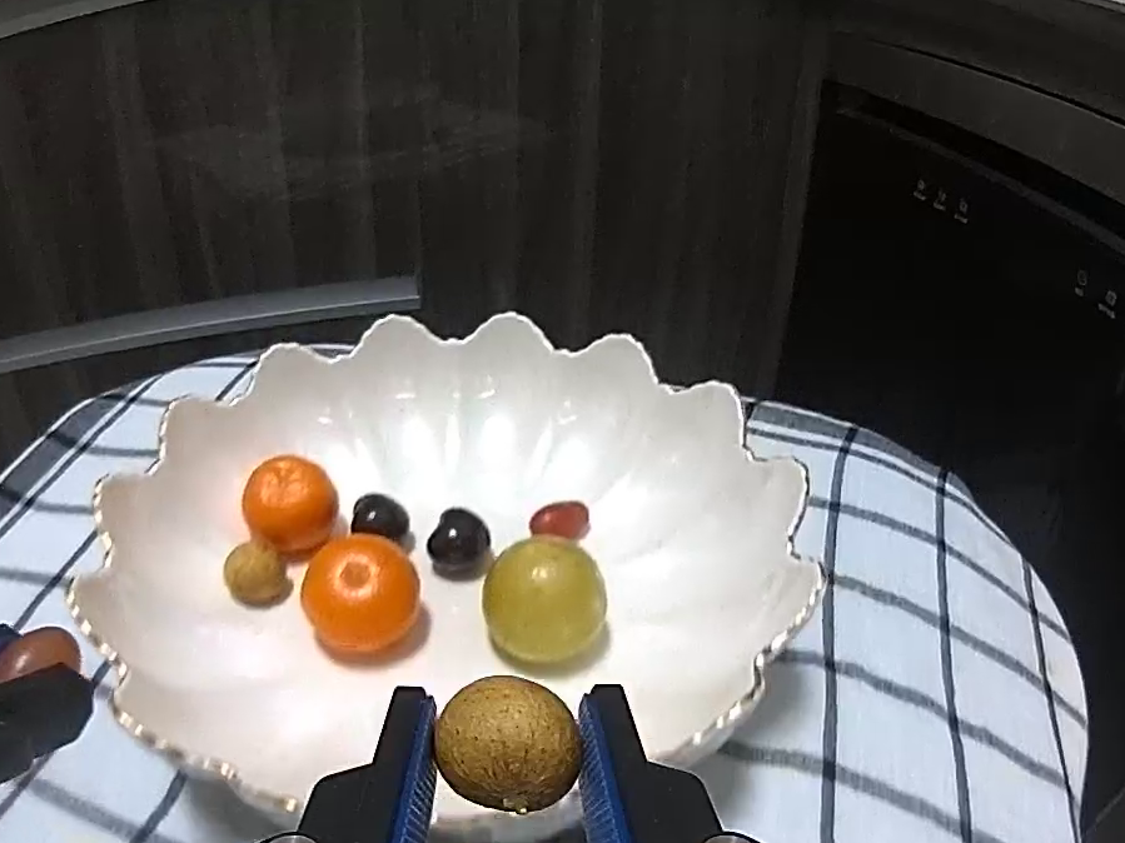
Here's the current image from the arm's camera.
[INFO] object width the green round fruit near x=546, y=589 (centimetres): 4.6
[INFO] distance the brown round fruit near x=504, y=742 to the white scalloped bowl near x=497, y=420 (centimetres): 29.7
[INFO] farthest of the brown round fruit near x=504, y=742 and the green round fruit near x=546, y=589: green round fruit
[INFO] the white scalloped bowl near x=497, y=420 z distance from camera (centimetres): 39.6
